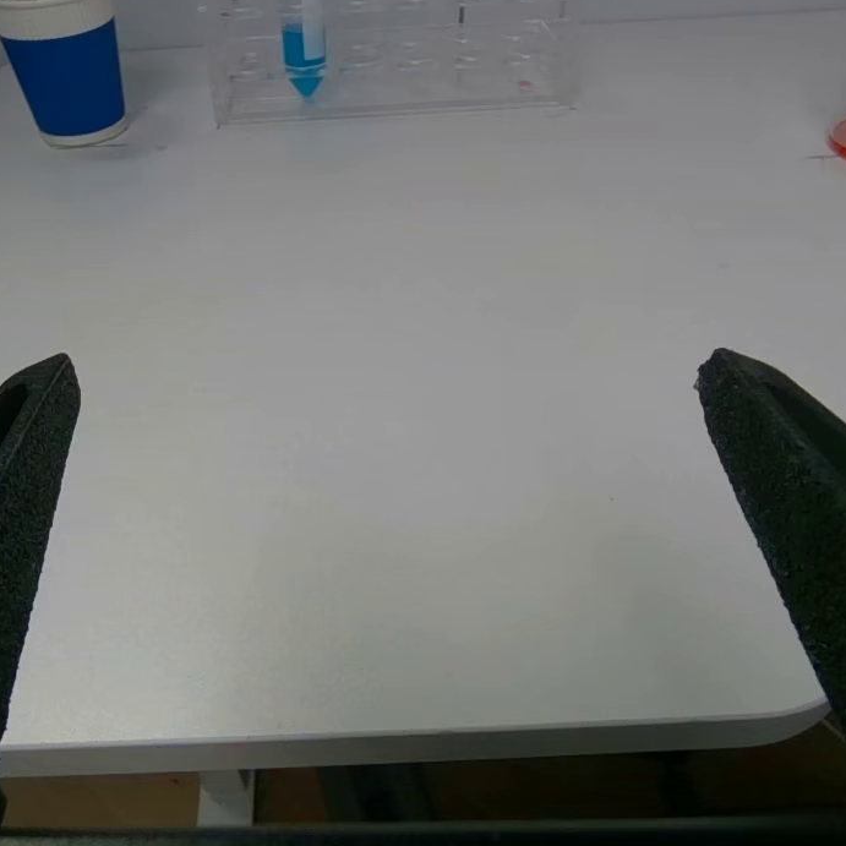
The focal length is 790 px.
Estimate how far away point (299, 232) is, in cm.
41.7
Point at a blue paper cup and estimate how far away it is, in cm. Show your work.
Pixel: (58, 27)
Endpoints: (13, 69), (116, 46)
Span in pixels = √((116 − 13)² + (69 − 46)²) = 106 px
Real span ≈ 6.5 cm
Depth = focal length × real span / span in pixels = 790 × 6.5 / 106 = 48.4 cm
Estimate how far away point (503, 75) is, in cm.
54.6
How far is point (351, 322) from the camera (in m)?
0.354
